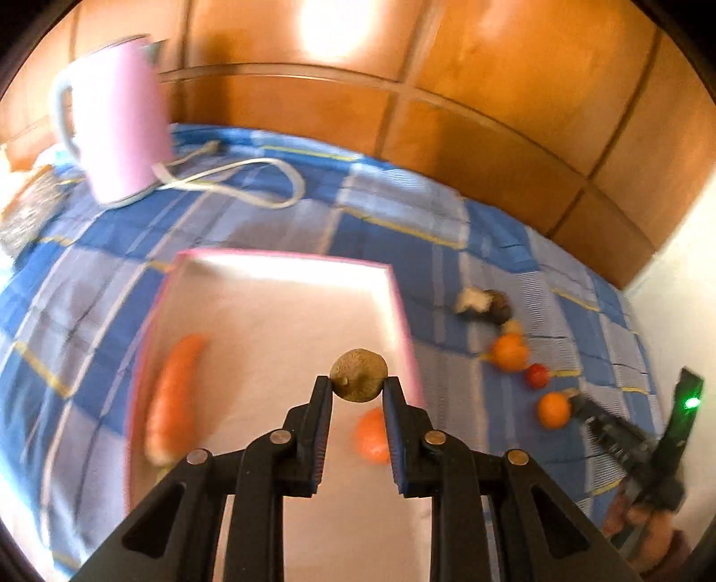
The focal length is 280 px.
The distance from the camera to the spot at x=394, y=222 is 34 cm.
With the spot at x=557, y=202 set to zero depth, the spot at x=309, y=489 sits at -33 cm.
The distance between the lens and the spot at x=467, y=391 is 23 cm.
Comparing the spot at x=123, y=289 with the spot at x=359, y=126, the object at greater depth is the spot at x=359, y=126.
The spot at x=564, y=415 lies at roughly 20 cm from the camera.
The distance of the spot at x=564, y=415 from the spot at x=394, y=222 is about 30 cm.
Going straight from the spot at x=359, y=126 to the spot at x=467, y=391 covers 40 cm.
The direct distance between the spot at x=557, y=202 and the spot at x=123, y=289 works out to 67 cm.
